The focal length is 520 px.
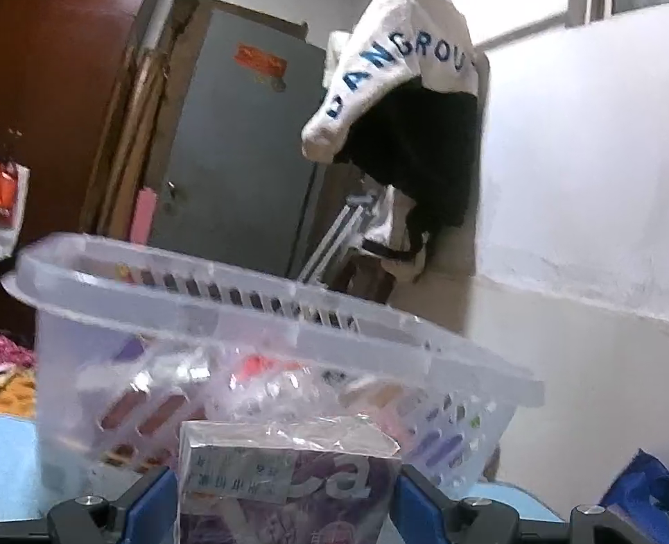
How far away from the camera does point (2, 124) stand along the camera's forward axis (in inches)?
74.22

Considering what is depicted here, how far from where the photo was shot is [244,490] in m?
0.124

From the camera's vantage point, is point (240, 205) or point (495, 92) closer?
point (495, 92)

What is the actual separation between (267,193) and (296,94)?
0.568 m

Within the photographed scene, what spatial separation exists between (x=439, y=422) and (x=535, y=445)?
2.707 feet

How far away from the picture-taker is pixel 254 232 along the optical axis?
2.694 meters

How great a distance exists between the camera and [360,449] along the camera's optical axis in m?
0.139

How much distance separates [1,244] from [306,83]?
5.689 ft

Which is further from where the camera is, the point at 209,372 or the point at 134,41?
the point at 134,41

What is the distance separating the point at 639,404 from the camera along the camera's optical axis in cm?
75.2

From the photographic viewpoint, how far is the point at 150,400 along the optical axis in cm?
19.4

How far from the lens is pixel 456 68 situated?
55.94 inches

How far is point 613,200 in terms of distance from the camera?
0.922 meters

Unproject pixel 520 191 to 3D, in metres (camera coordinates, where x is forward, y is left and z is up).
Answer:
(1.201, -0.455, 0.206)

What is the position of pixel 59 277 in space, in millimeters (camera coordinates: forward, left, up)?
(169, 99, 1)

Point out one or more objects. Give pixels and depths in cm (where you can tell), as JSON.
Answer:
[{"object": "held box", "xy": [288, 514], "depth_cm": 12.7}, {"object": "clear plastic basket", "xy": [254, 352]}]

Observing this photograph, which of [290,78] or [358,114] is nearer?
[358,114]

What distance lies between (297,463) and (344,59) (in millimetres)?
1259
